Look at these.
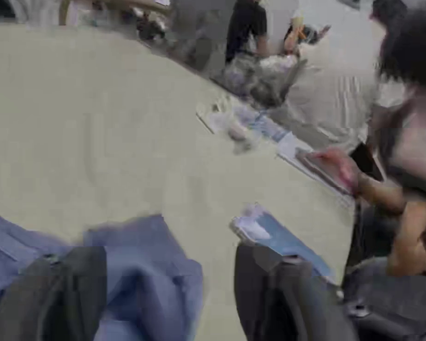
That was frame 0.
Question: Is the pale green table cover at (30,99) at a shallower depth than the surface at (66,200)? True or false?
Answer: False.

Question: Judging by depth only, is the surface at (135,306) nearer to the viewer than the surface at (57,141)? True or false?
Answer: True.

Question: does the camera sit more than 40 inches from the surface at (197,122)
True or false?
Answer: False.

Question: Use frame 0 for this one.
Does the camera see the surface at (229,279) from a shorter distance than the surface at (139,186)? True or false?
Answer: True.

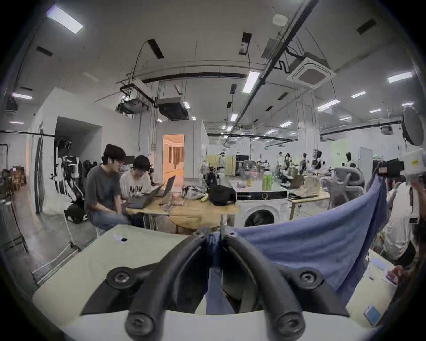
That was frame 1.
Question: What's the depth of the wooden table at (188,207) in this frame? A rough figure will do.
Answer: About 41 inches.

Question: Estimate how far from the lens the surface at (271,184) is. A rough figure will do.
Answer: About 47 inches.

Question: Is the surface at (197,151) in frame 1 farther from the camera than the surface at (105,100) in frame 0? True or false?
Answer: True.

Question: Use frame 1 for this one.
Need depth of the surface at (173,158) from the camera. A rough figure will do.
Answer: About 243 inches.

